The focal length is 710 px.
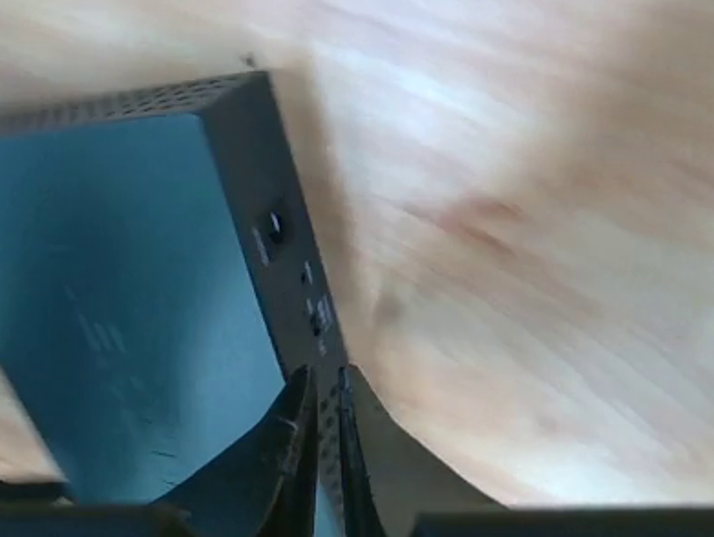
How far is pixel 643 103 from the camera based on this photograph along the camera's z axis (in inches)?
4.54

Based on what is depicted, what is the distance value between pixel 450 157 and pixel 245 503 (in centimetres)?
7.9

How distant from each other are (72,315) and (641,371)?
126 millimetres

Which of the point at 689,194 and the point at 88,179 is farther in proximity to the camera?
the point at 88,179

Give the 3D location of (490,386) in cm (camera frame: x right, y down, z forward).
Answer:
(3.0, 2.6, 15.8)

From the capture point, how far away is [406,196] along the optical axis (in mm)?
142

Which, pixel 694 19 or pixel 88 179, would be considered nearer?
pixel 694 19

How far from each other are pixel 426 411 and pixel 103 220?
86mm

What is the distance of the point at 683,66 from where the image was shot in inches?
4.34

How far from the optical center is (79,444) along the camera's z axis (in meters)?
0.197

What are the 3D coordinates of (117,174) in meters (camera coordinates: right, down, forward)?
(-0.047, -0.018, 0.137)

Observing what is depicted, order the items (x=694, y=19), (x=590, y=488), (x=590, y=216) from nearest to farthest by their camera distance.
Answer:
1. (x=694, y=19)
2. (x=590, y=216)
3. (x=590, y=488)

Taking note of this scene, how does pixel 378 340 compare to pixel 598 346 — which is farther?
pixel 378 340

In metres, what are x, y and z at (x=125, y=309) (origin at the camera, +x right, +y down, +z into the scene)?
(-0.052, 0.009, 0.157)

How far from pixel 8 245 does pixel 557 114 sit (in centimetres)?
12.2

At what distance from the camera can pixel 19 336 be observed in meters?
0.178

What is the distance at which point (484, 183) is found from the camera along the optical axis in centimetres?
13.4

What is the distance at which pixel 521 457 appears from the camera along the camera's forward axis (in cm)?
16.5

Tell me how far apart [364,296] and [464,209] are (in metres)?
0.034

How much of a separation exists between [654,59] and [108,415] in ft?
0.493

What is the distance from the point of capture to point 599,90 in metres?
0.117

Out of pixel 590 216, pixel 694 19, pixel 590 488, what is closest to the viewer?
pixel 694 19

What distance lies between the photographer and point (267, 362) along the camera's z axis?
0.477 ft
